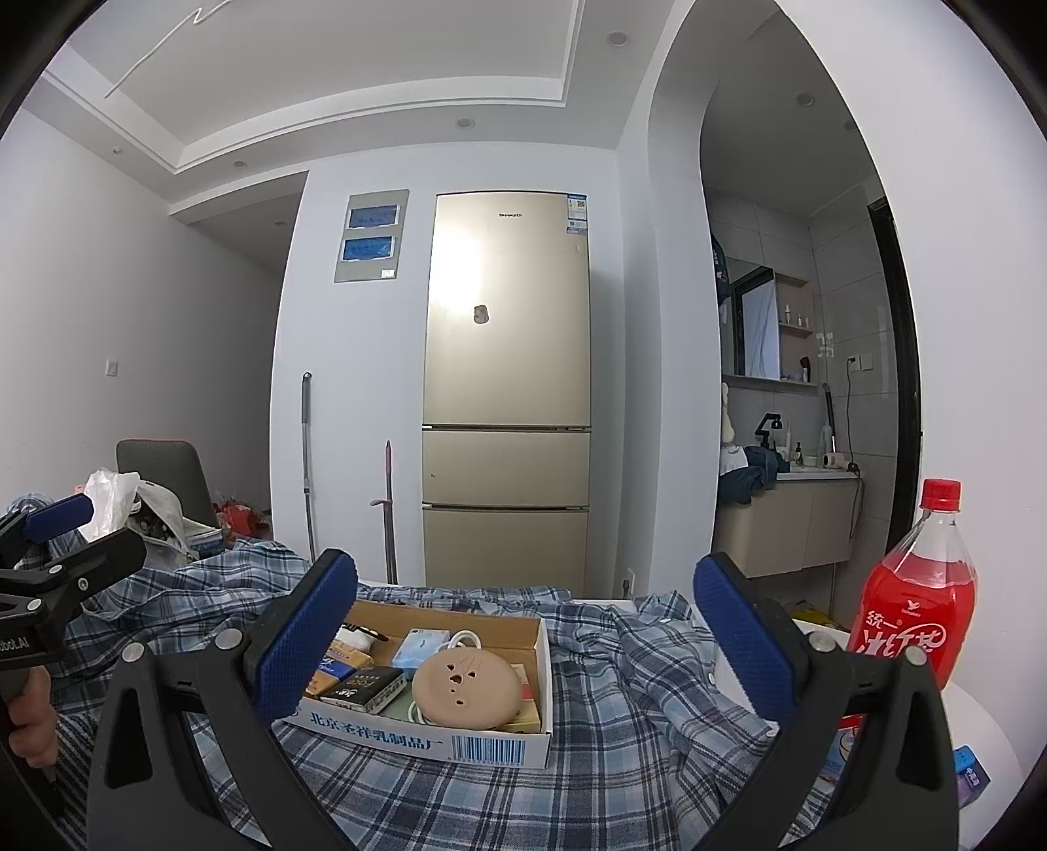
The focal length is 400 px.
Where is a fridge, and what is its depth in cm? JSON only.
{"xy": [507, 344], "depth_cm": 123.3}
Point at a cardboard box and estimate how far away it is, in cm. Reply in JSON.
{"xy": [517, 639], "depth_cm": 39.1}
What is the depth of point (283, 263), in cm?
299.9
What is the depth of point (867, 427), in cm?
144.3
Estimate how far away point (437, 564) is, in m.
1.247
